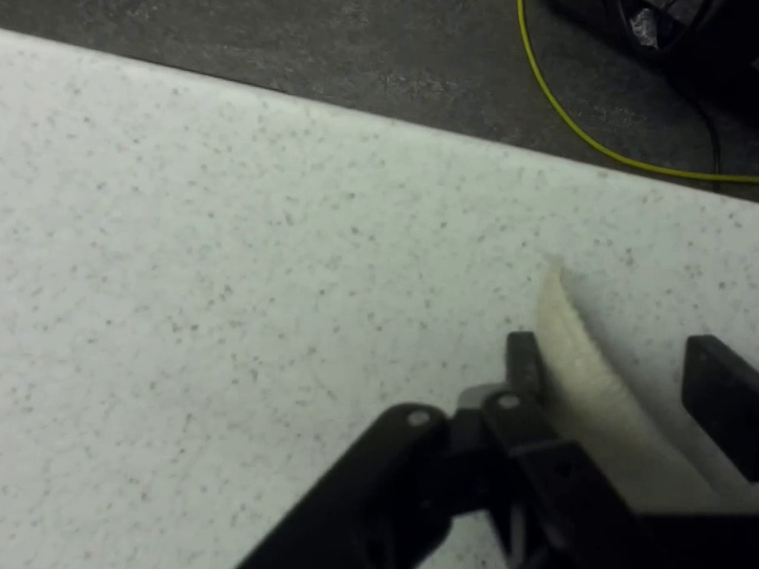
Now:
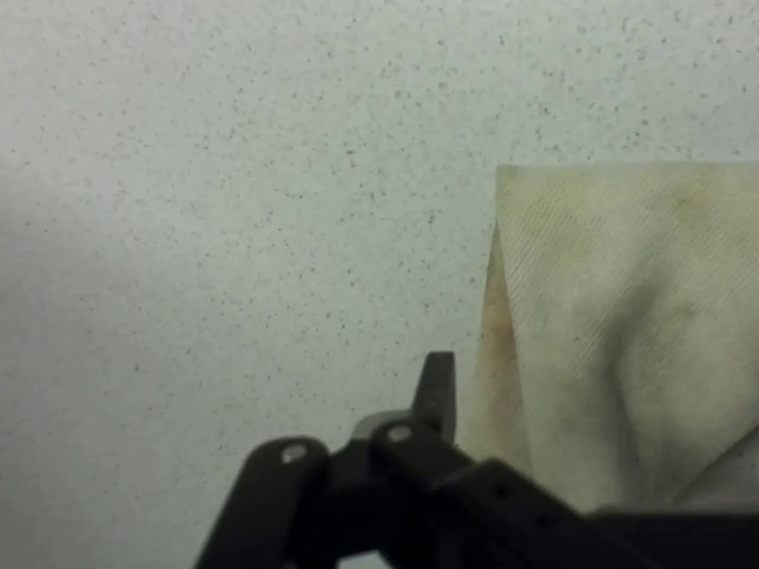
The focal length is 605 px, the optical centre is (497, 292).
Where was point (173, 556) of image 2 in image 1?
out of view
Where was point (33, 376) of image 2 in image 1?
out of view
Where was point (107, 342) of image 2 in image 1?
out of view
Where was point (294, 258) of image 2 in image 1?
out of view
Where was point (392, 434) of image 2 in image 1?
on the gripper
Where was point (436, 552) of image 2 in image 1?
on the gripper
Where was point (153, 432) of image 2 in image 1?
out of view
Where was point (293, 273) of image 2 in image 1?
out of view
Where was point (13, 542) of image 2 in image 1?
out of view
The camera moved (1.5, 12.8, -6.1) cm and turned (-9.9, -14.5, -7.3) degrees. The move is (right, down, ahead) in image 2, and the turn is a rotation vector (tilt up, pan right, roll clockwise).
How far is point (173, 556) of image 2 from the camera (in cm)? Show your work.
Same point in image 1: out of view, so can't triangulate
Depth ≈ 39.1 cm
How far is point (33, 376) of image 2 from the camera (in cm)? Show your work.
Same point in image 1: out of view, so can't triangulate
Depth ≈ 39.2 cm
